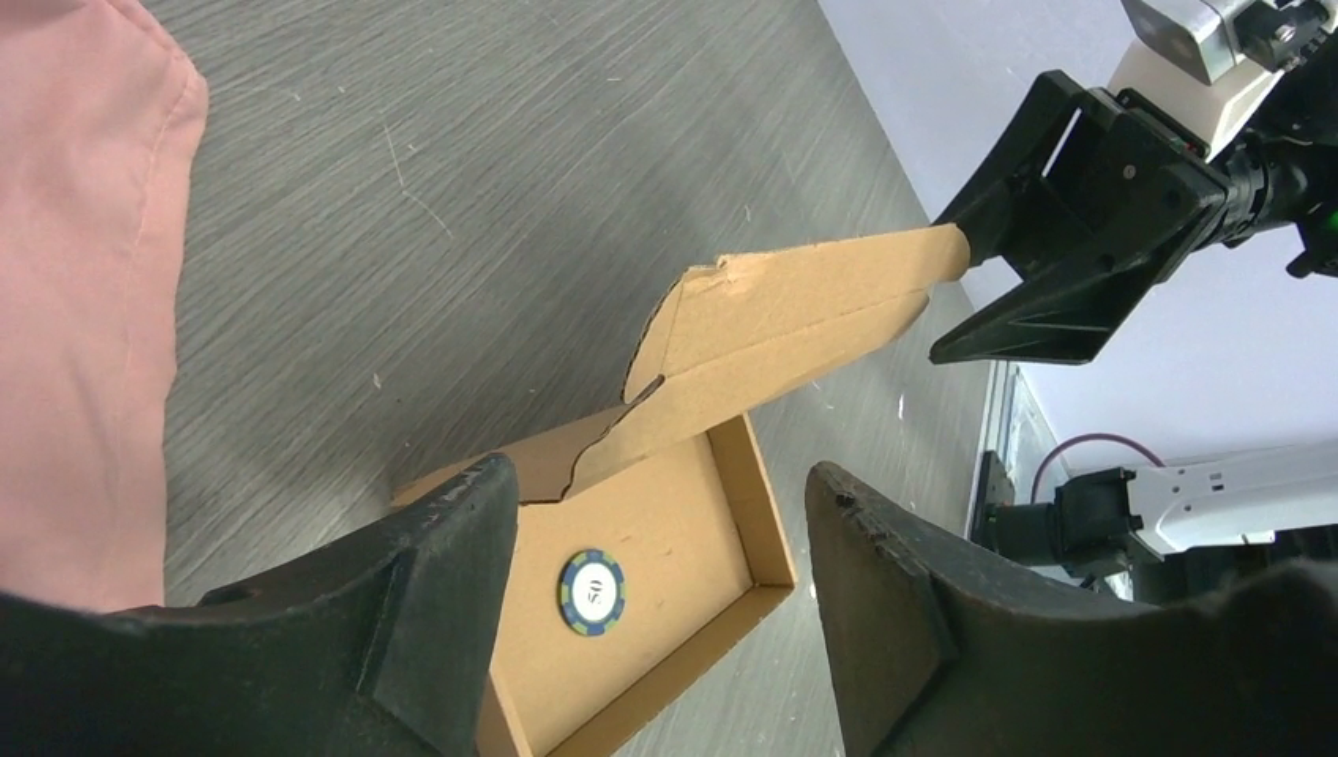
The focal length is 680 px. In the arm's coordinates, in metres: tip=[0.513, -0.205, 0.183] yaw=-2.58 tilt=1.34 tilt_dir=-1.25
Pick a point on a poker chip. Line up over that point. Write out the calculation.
Poker chip: pixel (592, 587)
Where the gripper would land: (589, 482)
Offset right in the picture ≈ 0.111 m
Offset up in the picture ≈ -0.011 m
Picture right, in the arm's axes = (cos(yaw), sin(yaw)) = (cos(-2.58), sin(-2.58)) = (-0.846, -0.533)
Picture up, in the arm's axes = (-sin(yaw), cos(yaw)) = (0.533, -0.846)
Move = offset right × picture right + offset up × picture up = 0.111 × (-0.846, -0.533) + (-0.011) × (0.533, -0.846) = (-0.100, -0.050) m
New position = tip + move = (0.513, -0.205) + (-0.100, -0.050) = (0.413, -0.255) m
Length of the move = √((-0.100)² + (-0.050)²) = 0.112 m
Lined up before the move (within 0.02 m)? 0.112 ≥ 0.02, so no
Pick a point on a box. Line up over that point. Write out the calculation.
Box: pixel (587, 678)
Where the gripper would land: (589, 482)
Offset right in the picture ≈ 0.113 m
Offset up in the picture ≈ -0.051 m
Picture right, in the arm's axes = (cos(yaw), sin(yaw)) = (cos(-2.58), sin(-2.58)) = (-0.846, -0.533)
Picture up, in the arm's axes = (-sin(yaw), cos(yaw)) = (0.533, -0.846)
Move = offset right × picture right + offset up × picture up = 0.113 × (-0.846, -0.533) + (-0.051) × (0.533, -0.846) = (-0.123, -0.017) m
New position = tip + move = (0.513, -0.205) + (-0.123, -0.017) = (0.390, -0.222) m
Length of the move = √((-0.123)² + (-0.017)²) = 0.124 m
Lined up before the move (within 0.02 m)? 0.124 ≥ 0.02, so no
